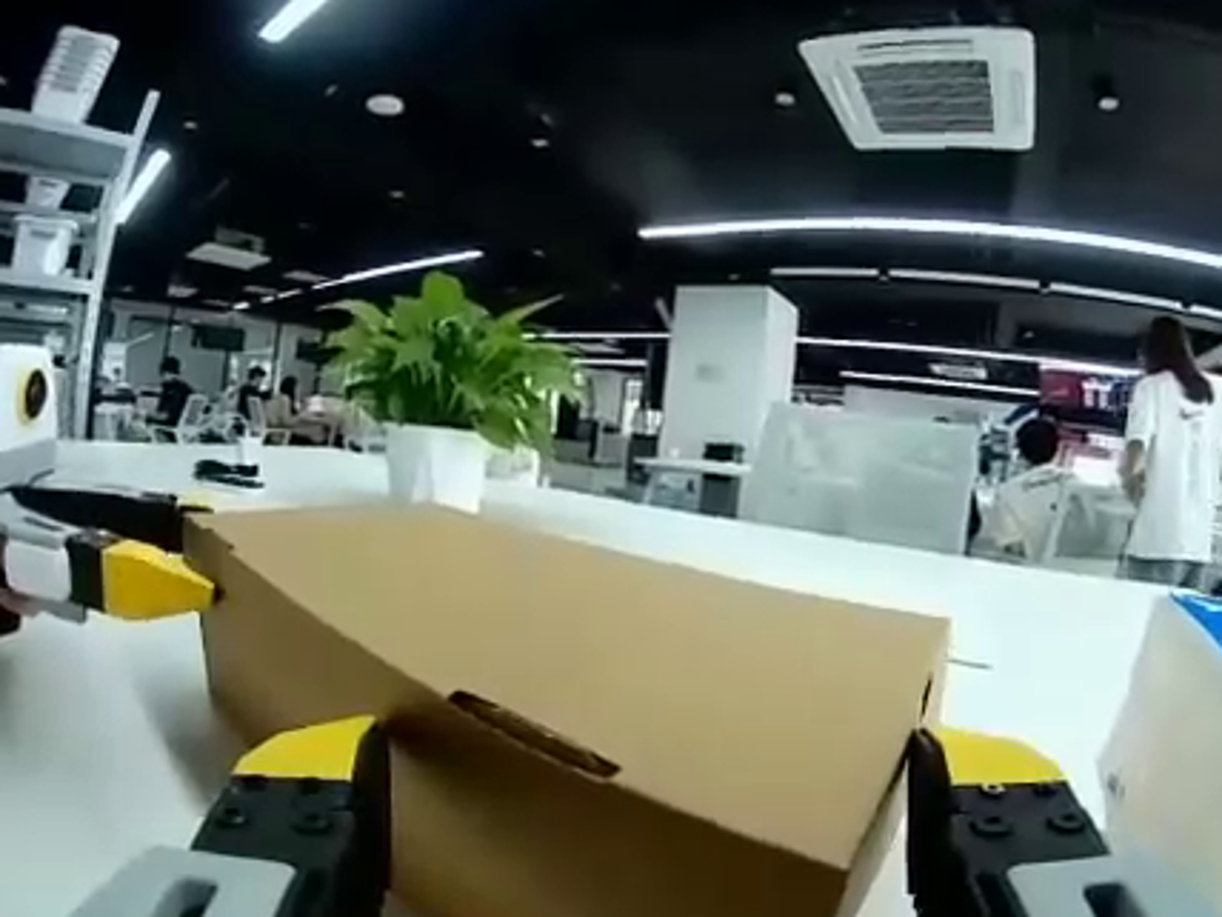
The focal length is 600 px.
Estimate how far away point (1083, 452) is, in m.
2.704
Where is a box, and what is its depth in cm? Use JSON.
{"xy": [581, 724], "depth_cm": 10.3}
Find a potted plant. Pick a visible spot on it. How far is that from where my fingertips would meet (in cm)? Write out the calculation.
Where the fingertips would meet: at (679, 708), depth ≈ 12.8 cm
Potted plant: at (443, 404), depth ≈ 76.1 cm
Ahead = object depth - fingertip depth = 76.1 - 12.8 = 63.3 cm
Right of the fingertips ≈ -25.5 cm
Down from the fingertips ≈ -13.2 cm
Total distance = √(ahead² + right² + down²) = √(63.3² + (-25.5)² + (-13.2)²) = 69.5 cm
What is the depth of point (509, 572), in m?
0.190
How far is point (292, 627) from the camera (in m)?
0.145
